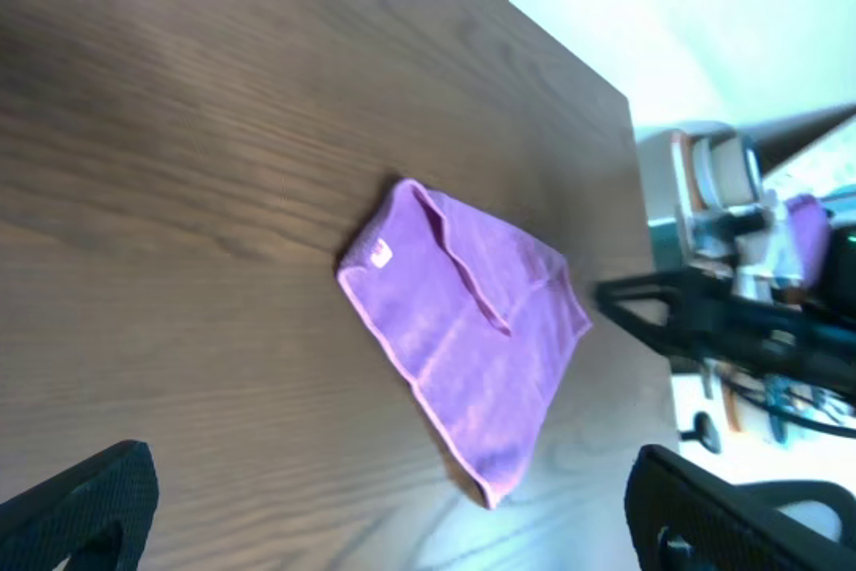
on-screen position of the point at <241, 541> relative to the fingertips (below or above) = Below.
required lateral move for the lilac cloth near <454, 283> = Right.
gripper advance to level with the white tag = 297 mm.
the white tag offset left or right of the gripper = 5 mm to the left.
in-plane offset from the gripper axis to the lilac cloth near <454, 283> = 61 mm to the right and 131 mm down.
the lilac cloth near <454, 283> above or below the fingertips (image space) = Above.
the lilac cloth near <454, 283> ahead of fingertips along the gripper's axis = 349 mm.
